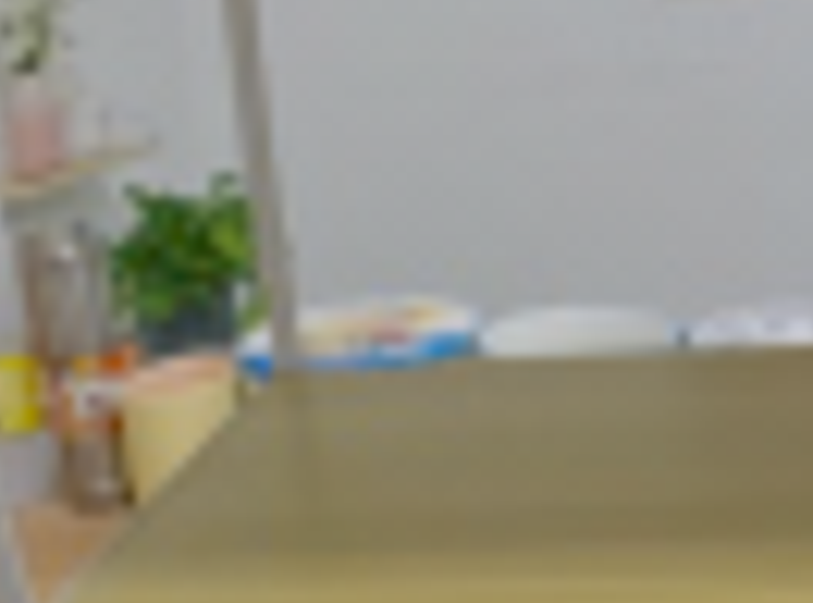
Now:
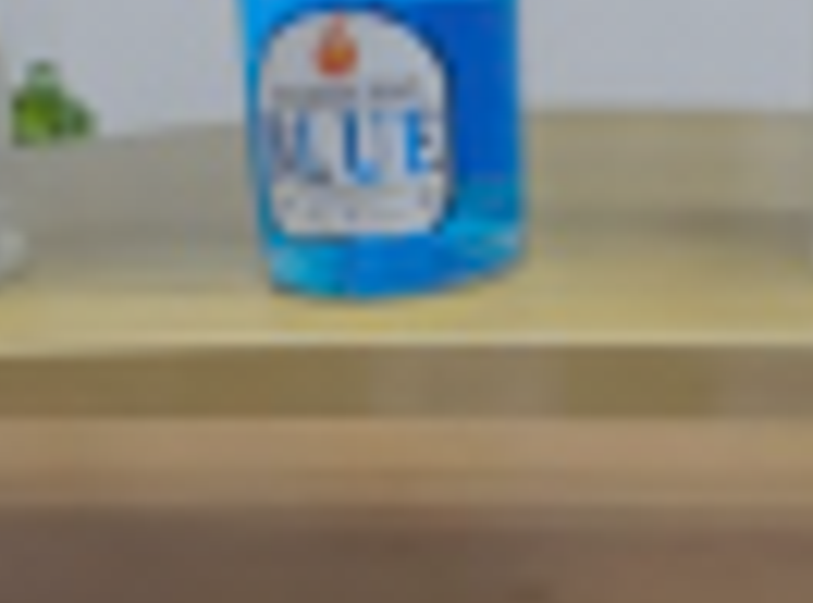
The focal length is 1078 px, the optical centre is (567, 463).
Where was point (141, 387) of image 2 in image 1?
out of view
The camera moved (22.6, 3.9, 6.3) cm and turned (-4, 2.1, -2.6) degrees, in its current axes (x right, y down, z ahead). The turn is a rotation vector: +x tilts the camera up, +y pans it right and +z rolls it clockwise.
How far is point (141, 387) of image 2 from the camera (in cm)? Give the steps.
Match in image 1: out of view, so can't triangulate
Depth by eye ~ 13.4 cm
